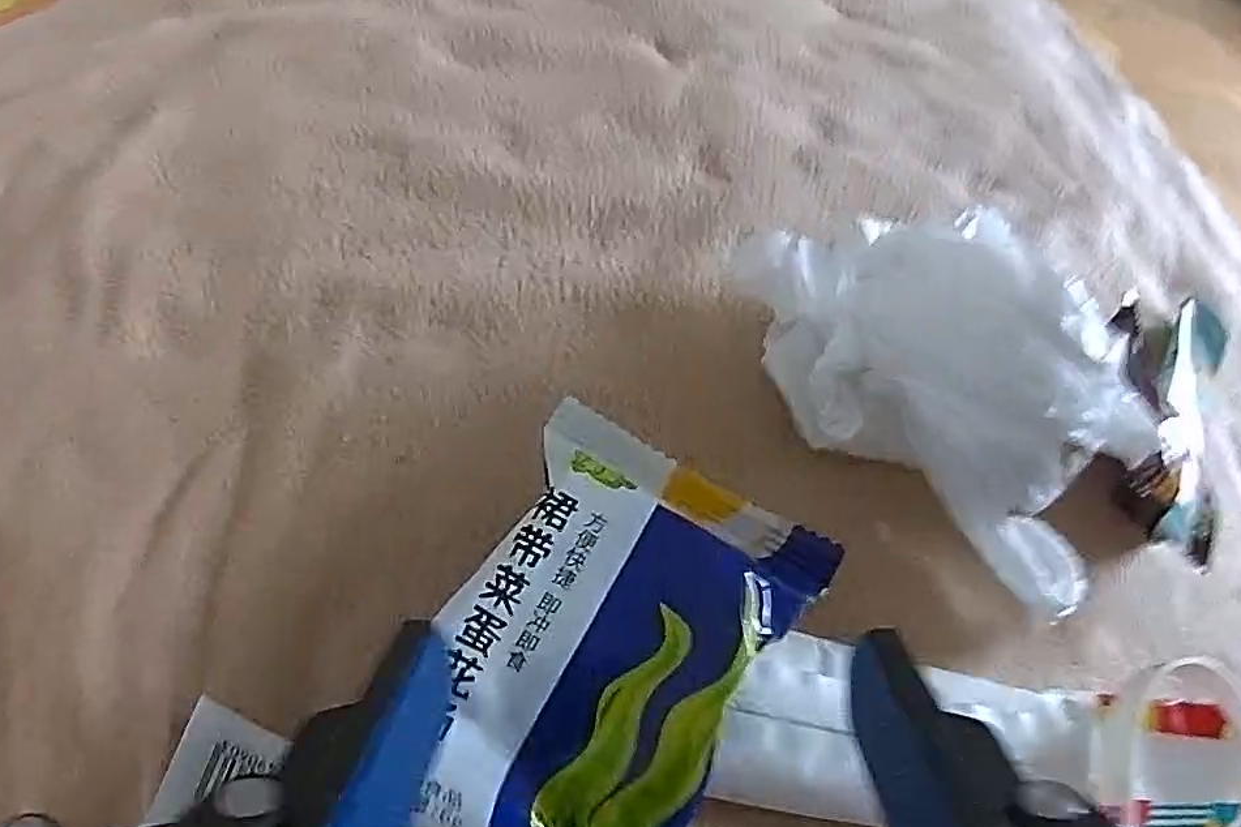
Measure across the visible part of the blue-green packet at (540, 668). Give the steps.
Real size ≈ 5.1 cm
Edges: (434, 623), (714, 742)
Size in pixels = √((714 − 434)² + (742 − 623)²) = 304 px
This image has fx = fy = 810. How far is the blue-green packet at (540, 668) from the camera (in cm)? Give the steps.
Depth = focal length × real size / size in pixels = 810 × 5.1 / 304 = 13.6 cm
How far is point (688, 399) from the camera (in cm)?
19.4
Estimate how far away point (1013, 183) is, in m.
0.273
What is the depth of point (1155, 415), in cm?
19.6
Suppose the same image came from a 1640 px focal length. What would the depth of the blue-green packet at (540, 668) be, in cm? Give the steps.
Depth = focal length × real size / size in pixels = 1640 × 5.1 / 304 = 27.5 cm
